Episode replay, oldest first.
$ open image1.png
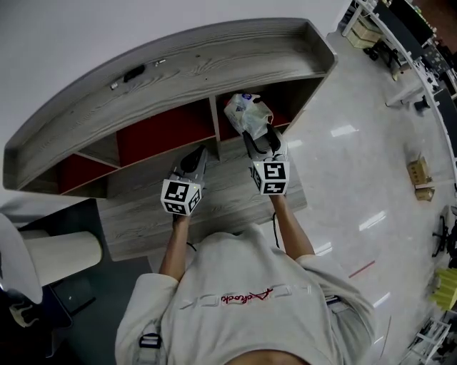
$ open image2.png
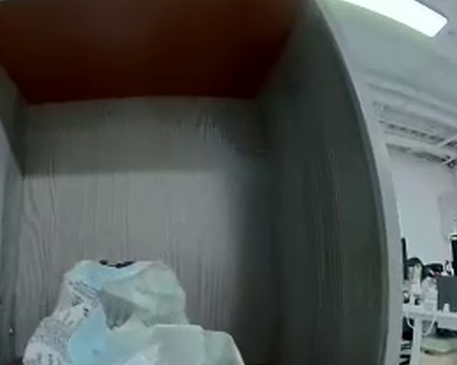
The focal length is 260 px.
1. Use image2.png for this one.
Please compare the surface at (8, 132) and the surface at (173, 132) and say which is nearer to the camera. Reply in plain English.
The surface at (8, 132) is closer.
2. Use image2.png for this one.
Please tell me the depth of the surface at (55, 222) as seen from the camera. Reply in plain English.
The camera is 203 millimeters from the surface at (55, 222).
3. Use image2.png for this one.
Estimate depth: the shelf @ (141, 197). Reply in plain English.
The camera is 234 millimeters from the shelf @ (141, 197).
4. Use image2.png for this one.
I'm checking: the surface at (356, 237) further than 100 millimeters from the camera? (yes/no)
Yes
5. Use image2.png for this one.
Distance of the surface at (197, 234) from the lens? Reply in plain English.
238 millimeters from the camera.
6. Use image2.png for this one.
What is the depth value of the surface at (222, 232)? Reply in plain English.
That's 245 millimeters.
